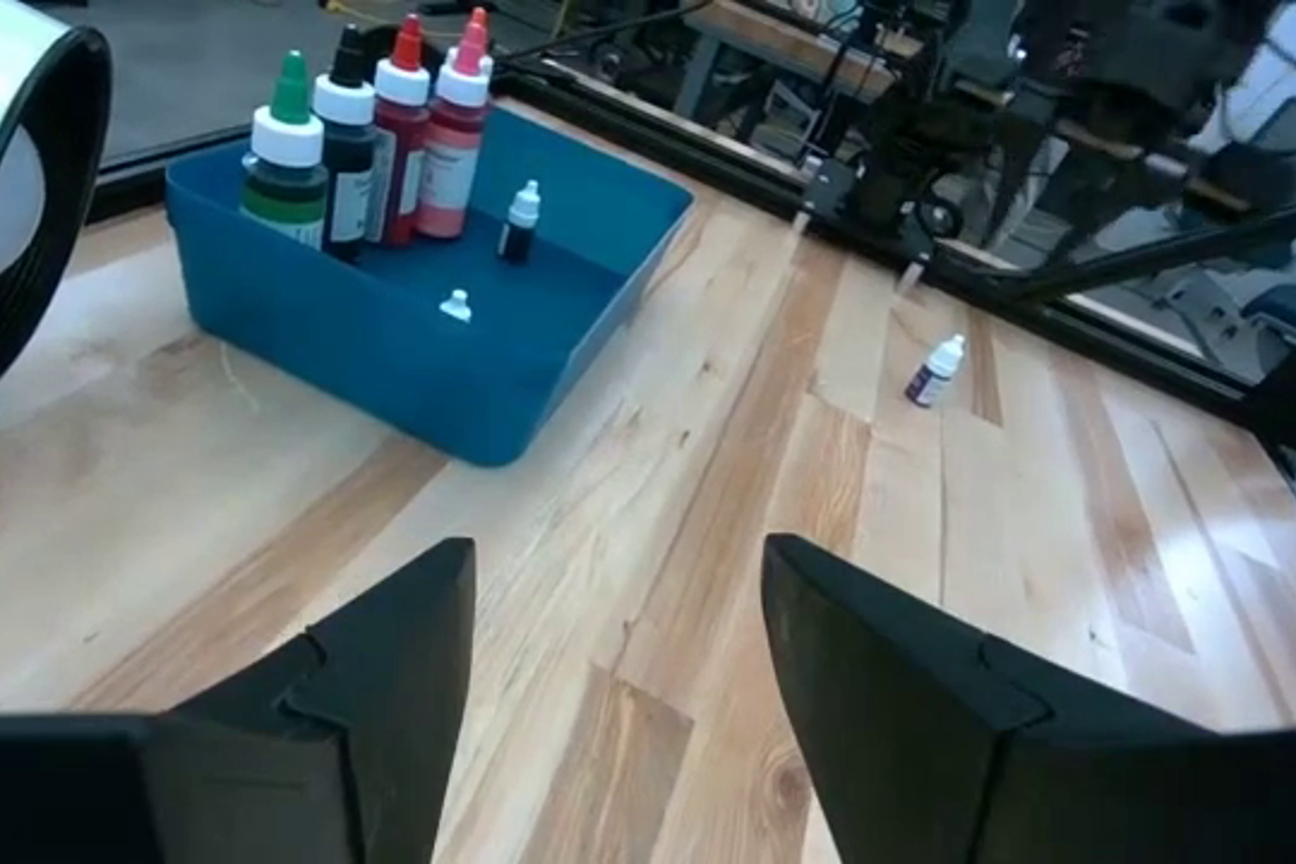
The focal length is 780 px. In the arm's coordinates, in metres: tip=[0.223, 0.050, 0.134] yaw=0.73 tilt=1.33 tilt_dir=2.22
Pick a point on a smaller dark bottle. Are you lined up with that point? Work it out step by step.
Smaller dark bottle: pixel (522, 222)
Where the gripper would land, going straight down: below the picture
Gap right in the picture ≈ -0.006 m
Gap up in the picture ≈ 0.384 m
Picture right, in the arm's axes = (cos(yaw), sin(yaw)) = (cos(0.73), sin(0.73)) = (0.745, 0.667)
Picture up, in the arm's axes = (-sin(yaw), cos(yaw)) = (-0.667, 0.745)
Move = gap right · picture right + gap up · picture up = -0.006 · (0.745, 0.667) + 0.384 · (-0.667, 0.745) = (-0.261, 0.282) m
Target = tip + move = (0.223, 0.050) + (-0.261, 0.282) = (-0.038, 0.332) m
Distance to move = √((-0.261)² + 0.282²) = 0.384 m
Lined up (within 0.02 m)? 0.384 ≥ 0.02, so no
